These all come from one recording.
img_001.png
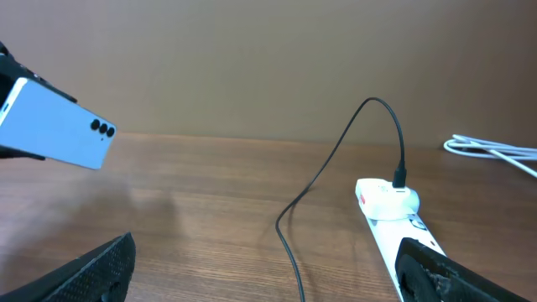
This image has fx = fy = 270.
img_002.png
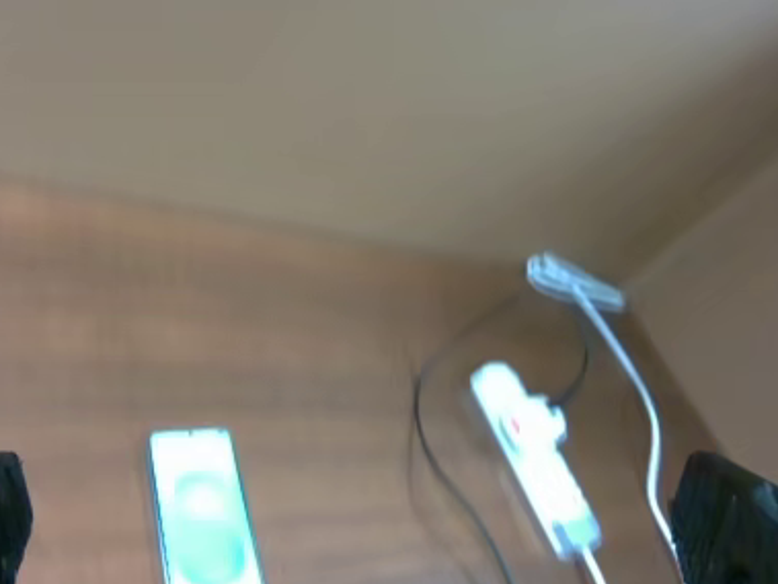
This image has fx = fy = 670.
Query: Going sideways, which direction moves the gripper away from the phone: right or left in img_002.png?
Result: Right.
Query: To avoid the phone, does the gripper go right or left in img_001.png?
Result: Right.
